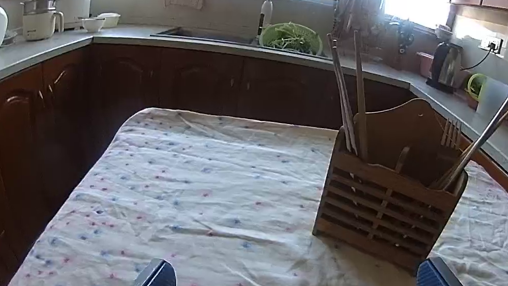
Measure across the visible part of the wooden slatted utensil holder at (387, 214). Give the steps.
Physical size ≈ 18.1 cm
Opposite edges: (366, 252), (421, 108)
Apparent size = √((421 - 366)² + (252 - 108)²) = 154 px
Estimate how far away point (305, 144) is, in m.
0.593
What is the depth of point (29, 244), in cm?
87.4
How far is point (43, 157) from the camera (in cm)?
93.7
